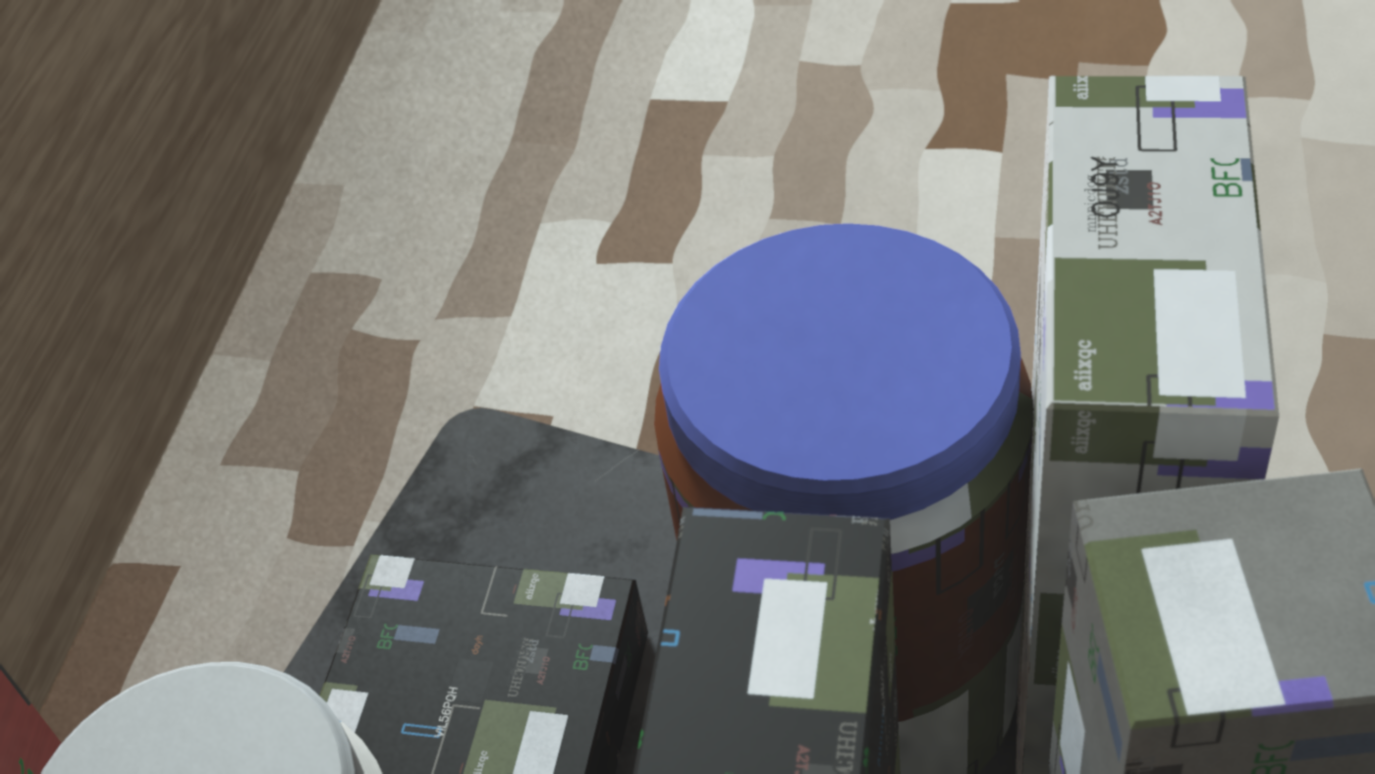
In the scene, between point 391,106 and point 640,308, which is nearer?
point 640,308

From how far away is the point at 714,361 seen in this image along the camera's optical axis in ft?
1.228

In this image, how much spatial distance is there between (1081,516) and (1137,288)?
0.168 feet

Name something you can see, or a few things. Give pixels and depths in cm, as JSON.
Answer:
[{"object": "jar", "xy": [872, 429], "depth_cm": 35.8}]

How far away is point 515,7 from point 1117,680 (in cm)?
50.0

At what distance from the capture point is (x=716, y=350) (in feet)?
1.235

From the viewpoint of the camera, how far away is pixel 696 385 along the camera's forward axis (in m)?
0.371

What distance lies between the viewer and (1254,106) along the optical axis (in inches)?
24.14

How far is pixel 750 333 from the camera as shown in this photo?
0.378 metres

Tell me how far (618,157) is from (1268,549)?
0.399 m

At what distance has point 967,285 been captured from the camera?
0.381 metres

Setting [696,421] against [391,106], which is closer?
[696,421]

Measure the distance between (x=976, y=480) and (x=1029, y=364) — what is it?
190 millimetres

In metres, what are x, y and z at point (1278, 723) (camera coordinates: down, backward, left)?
(0.048, -0.250, -0.084)

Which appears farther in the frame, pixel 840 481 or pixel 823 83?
pixel 823 83

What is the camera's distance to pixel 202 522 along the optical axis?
54.5cm

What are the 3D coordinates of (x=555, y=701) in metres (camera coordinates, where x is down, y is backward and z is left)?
(0.082, -0.456, 0.034)

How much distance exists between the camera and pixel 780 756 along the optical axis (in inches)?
10.74
